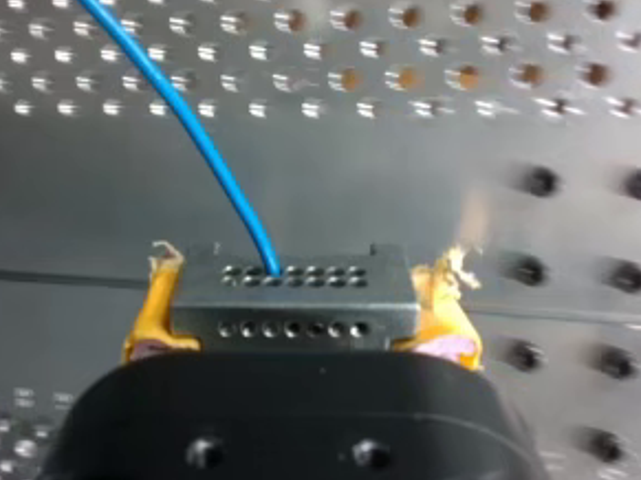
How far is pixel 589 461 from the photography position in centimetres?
23.6

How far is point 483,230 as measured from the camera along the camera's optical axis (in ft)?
0.755

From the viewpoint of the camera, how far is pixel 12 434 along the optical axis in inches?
11.50

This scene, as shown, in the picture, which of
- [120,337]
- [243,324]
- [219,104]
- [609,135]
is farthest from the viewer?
[120,337]

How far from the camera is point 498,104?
0.728 feet

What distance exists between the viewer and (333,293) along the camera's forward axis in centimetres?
11.4

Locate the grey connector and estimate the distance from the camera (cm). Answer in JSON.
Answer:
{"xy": [289, 304], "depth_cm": 11.1}

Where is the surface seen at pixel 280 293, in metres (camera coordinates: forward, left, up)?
(0.114, 0.007, -0.009)

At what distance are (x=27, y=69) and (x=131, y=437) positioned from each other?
0.744ft

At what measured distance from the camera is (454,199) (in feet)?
0.756

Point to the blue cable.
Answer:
(190, 124)

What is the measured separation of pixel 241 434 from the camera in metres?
0.074

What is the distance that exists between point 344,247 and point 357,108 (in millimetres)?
50

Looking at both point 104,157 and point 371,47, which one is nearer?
point 371,47

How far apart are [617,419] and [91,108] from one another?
0.224 metres

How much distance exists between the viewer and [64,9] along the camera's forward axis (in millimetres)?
250

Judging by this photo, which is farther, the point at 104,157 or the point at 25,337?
the point at 25,337

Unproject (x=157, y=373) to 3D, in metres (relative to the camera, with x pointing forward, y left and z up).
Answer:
(0.082, 0.021, -0.017)
